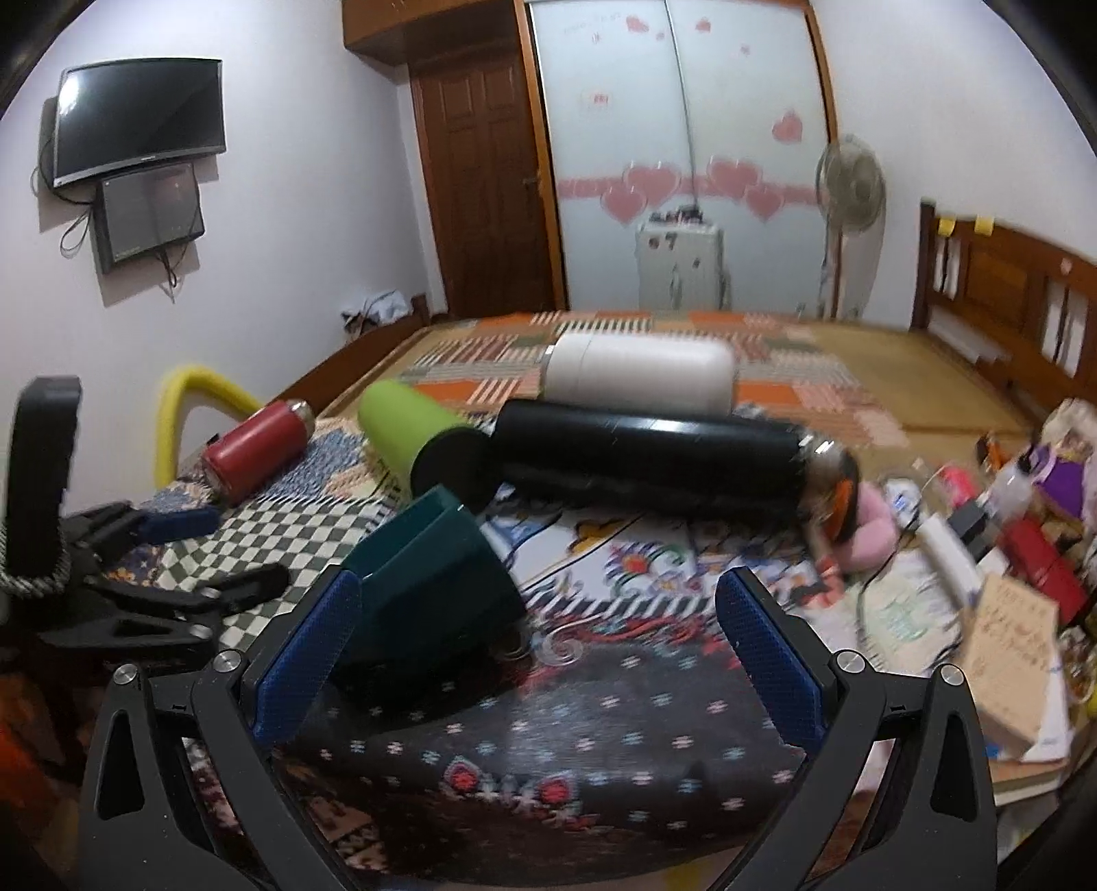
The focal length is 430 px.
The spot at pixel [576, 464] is 4.0 cm above the tabletop.
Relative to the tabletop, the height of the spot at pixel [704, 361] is 7.7 cm.
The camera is 16.9 cm above the tabletop.
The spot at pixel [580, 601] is 0.0 cm above the tabletop.
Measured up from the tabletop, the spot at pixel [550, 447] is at 4.7 cm.
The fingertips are 7.1 cm off the tabletop.
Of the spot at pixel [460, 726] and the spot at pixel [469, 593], the spot at pixel [460, 726] is lower.
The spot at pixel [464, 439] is 5.5 cm above the tabletop.
